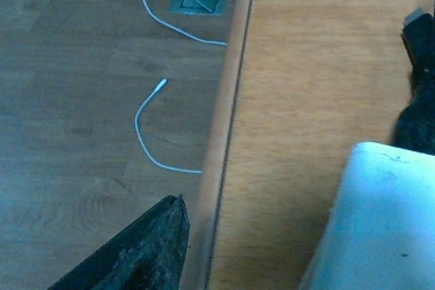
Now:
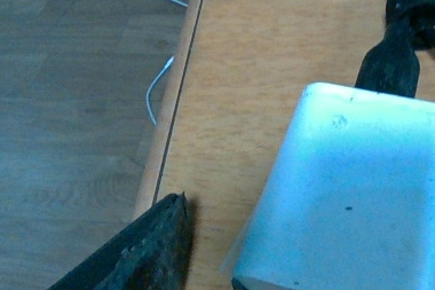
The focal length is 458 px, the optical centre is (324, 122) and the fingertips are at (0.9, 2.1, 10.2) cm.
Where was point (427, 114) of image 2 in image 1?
out of view
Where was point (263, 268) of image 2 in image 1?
out of view
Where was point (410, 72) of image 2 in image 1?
out of view
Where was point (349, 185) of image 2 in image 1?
[403, 234]
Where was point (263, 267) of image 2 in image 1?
out of view
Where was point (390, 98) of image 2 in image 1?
[431, 158]
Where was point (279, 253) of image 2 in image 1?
out of view
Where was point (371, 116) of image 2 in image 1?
[416, 174]
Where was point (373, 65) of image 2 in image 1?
[409, 125]
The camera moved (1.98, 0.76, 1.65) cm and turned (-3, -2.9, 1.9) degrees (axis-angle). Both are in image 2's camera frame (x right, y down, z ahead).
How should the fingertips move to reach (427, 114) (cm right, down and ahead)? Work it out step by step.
In image 1: out of view, so can't triangulate
Depth: about 10.2 cm
Right of the camera = (x - centre x) * depth / focal length = (427 - 324) * 10.2 / 458 = 2.3 cm
Down from the camera = (y - centre y) * depth / focal length = (114 - 122) * 10.2 / 458 = -0.2 cm
From the fingertips = (right, down, depth) - fingertips = (2.3, -0.2, 10.2) - (0.9, 2.1, 10.2) = (1.4, -2.3, 0.0) cm
Between the fingers? no
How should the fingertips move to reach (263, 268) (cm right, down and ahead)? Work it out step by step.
In image 1: out of view, so can't triangulate
Depth: about 8.2 cm
Right of the camera = (x - centre x) * depth / focal length = (263 - 324) * 8.2 / 458 = -1.1 cm
Down from the camera = (y - centre y) * depth / focal length = (268 - 122) * 8.2 / 458 = 2.6 cm
From the fingertips = (right, down, depth) - fingertips = (-1.1, 2.6, 8.2) - (0.9, 2.1, 10.2) = (-2.0, 0.5, -2.0) cm
Between the fingers? yes
